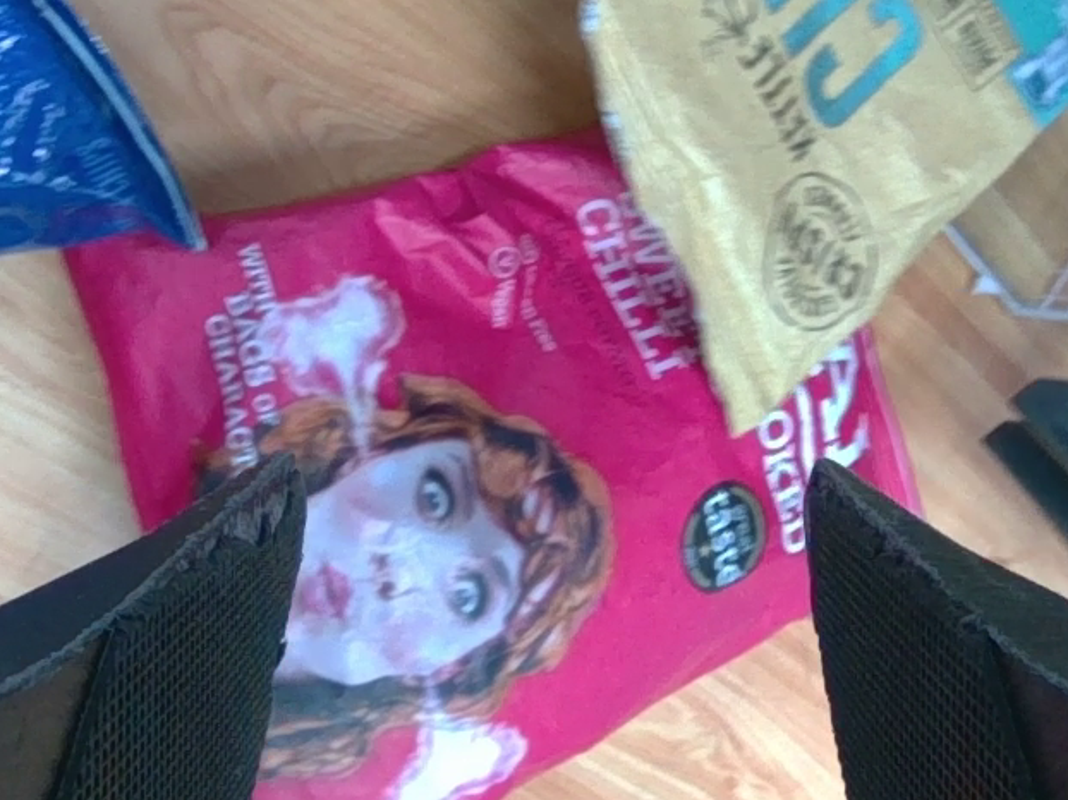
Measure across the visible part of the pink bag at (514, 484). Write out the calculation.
Real size ≈ 16.4 cm
Edges: (441, 174), (578, 752)
Size in pixels = √((578 − 441)² + (752 − 174)²) = 594 px
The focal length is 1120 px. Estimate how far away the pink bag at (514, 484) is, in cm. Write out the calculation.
Distance = focal length × real size / size in pixels = 1120 × 16.4 / 594 = 30.9 cm
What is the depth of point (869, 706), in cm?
11.7
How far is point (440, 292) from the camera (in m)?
0.293
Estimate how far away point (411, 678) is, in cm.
28.4
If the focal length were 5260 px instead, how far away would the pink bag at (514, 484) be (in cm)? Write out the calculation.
Distance = focal length × real size / size in pixels = 5260 × 16.4 / 594 = 145.2 cm
